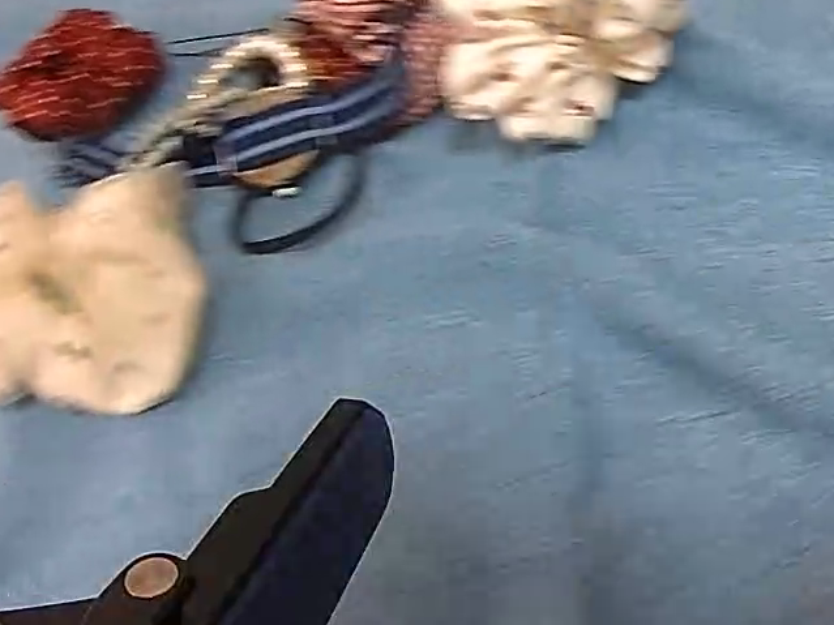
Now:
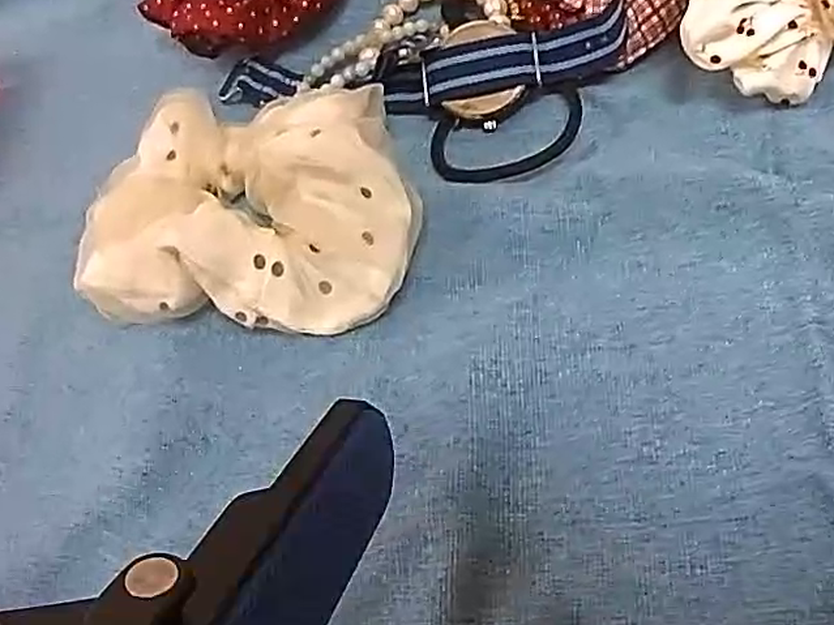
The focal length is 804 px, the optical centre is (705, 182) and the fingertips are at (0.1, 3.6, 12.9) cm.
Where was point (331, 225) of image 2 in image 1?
[128, 308]
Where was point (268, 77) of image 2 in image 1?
[95, 159]
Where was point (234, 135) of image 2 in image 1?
[50, 224]
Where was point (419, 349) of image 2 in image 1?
[207, 425]
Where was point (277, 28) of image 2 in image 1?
[99, 109]
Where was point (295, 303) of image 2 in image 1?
[100, 385]
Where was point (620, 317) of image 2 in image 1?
[380, 386]
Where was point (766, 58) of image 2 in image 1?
[532, 102]
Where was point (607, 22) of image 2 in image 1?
[390, 77]
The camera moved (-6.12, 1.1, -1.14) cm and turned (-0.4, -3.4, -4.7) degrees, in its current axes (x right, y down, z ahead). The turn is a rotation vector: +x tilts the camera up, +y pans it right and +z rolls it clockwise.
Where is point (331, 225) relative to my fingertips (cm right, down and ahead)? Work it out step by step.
In image 1: (128, 308)
Lens distortion: too large to triangulate
Depth by eye ~ 22.7 cm
Right of the camera ~ -11.4 cm
Down from the camera ~ 1.3 cm
From the fingertips = (right, down, depth) - fingertips = (-11.4, 1.3, 22.7) - (0.1, 3.6, 12.9) = (-11.5, -2.3, 9.8) cm
Would closing now pinch that exact spot? no
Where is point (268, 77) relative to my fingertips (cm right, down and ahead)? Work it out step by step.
In image 1: (95, 159)
Lens distortion: too large to triangulate
Depth by eye ~ 29.9 cm
Right of the camera ~ -18.3 cm
Down from the camera ~ -4.4 cm
From the fingertips = (right, down, depth) - fingertips = (-18.3, -4.4, 29.9) - (0.1, 3.6, 12.9) = (-18.4, -8.0, 17.0) cm
Would closing now pinch that exact spot? no
